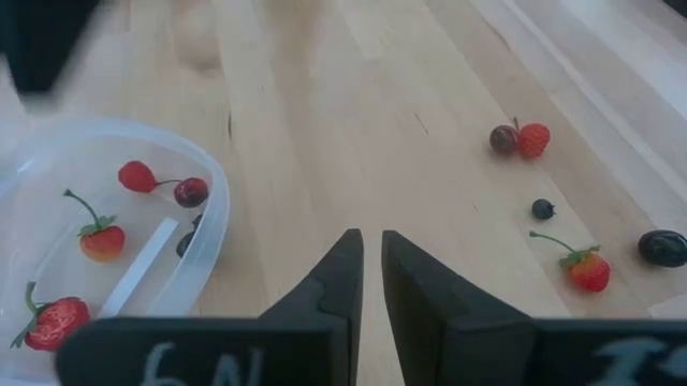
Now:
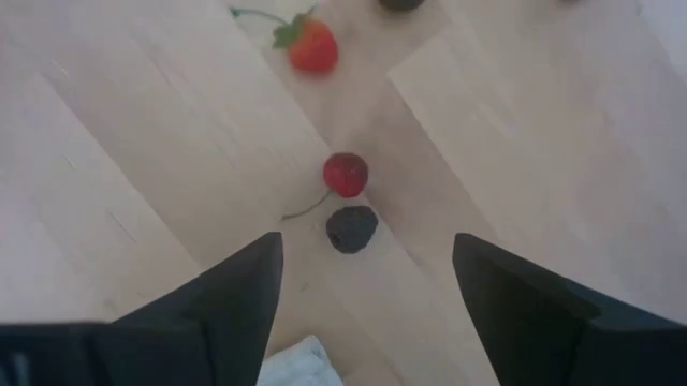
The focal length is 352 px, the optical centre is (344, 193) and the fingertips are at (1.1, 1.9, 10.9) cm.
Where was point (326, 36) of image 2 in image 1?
[606, 268]
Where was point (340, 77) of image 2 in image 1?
[604, 298]
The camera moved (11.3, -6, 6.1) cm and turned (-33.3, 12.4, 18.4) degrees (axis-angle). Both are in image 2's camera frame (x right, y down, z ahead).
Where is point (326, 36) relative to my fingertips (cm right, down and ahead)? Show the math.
In image 1: (606, 268)
Lens distortion: small
Corrected for the turn = (606, 268) rotated by (33.3, -12.4, -18.4) degrees = (500, -14)
Shift in x = 500 − 326 = 174 px
Pixels from centre = 500 − 344 = 156 px
Depth = (focal length × move right − pixels from centre × move ahead) / shift = (352 × 11.3 − 156 × 6.1) / 174 = (3977.6 − 951.6) / 174 = 3026 / 174 = 17.4 cm
Right of the camera = (x − centre x) × depth / focal length = (326 − 344) × 17.4 / 352 = -0.9 cm
Down from the camera = (y − centre y) × depth / focal length = (36 − 193) × 17.4 / 352 = -7.8 cm
From the fingertips = (right, down, depth) − fingertips = (-0.9, -7.8, 17.4) − (1.1, 1.9, 10.9) = (-2.0, -9.7, 6.5) cm
Would closing now pinch that exact spot? no
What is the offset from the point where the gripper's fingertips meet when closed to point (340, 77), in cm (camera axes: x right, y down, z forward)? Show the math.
In image 1: (604, 298)
Lens distortion: small
Corrected for the turn = (604, 298) rotated by (33.3, -12.4, -18.4) degrees = (498, 18)
Shift in x = 498 − 340 = 158 px
Pixels from centre = 498 − 344 = 154 px
Depth = (focal length × move right − pixels from centre × move ahead) / shift = (352 × 11.3 − 154 × 6.1) / 158 = (3977.6 − 939.4) / 158 = 3038.2 / 158 = 19.2 cm
Right of the camera = (x − centre x) × depth / focal length = (340 − 344) × 19.2 / 352 = -0.2 cm
Down from the camera = (y − centre y) × depth / focal length = (77 − 193) × 19.2 / 352 = -6.3 cm
From the fingertips = (right, down, depth) − fingertips = (-0.2, -6.3, 19.2) − (1.1, 1.9, 10.9) = (-1.3, -8.2, 8.3) cm
Would closing now pinch that exact spot? no
